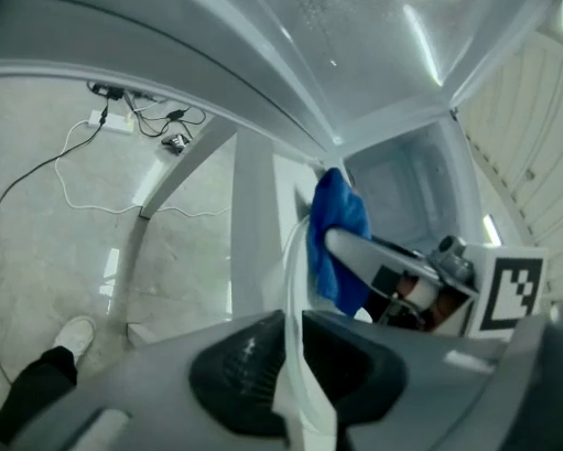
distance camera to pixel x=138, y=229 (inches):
25.4
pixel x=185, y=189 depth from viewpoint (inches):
36.1
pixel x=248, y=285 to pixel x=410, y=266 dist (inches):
5.1
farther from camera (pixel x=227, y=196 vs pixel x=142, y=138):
pixel x=227, y=196
